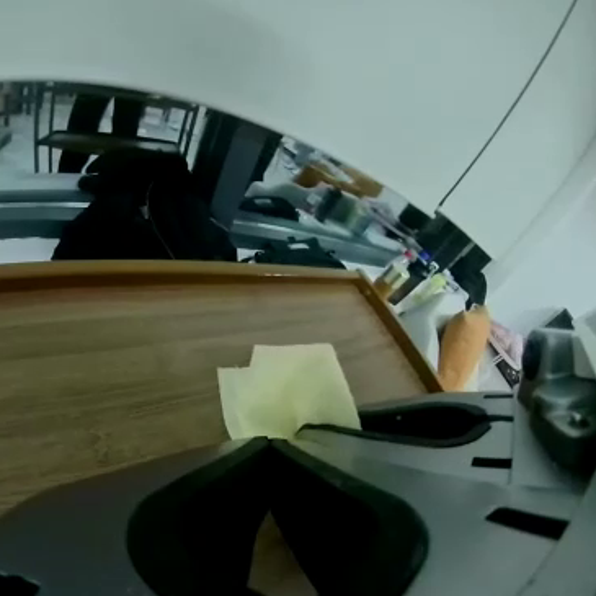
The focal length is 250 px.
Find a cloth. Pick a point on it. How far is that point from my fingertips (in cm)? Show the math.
Where the fingertips would meet: pixel (280, 432), depth ~ 11.0 cm
Cloth: pixel (293, 387), depth ~ 13.0 cm
Ahead = object depth - fingertip depth = 13.0 - 11.0 = 2.0 cm
Right of the fingertips ~ 0.8 cm
Down from the fingertips ~ -1.6 cm
Total distance = sqrt(ahead**2 + right**2 + down**2) = sqrt(2.0**2 + 0.8**2 + (-1.6)**2) = 2.7 cm
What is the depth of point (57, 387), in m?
0.097
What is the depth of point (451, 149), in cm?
59.0
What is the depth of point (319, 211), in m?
1.199
